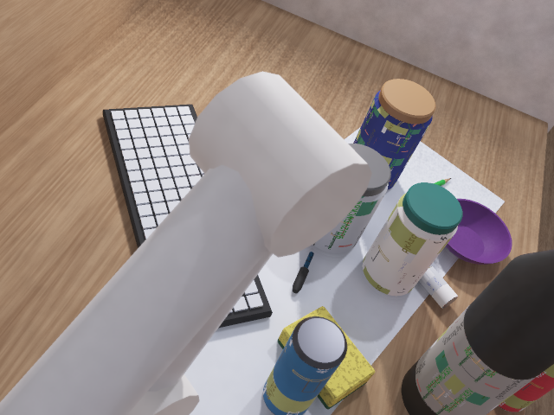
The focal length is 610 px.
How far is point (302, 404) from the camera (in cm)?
60.7
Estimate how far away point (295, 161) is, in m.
0.319
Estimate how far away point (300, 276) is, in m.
0.748
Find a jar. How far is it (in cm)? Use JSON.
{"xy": [412, 238], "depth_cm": 68.6}
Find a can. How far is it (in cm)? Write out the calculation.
Pixel: (305, 366)
Edge pixels: (281, 353), (325, 382)
Size in the image = √((325 - 281)² + (382 - 353)²) = 53 px
Physical size ≈ 4.9 cm
Depth = focal length · physical size / size in the image = 610 · 4.9 / 53 = 56.4 cm
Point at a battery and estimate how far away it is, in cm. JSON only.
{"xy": [438, 288], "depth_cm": 77.3}
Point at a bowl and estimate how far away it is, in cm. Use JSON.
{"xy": [479, 235], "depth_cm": 87.6}
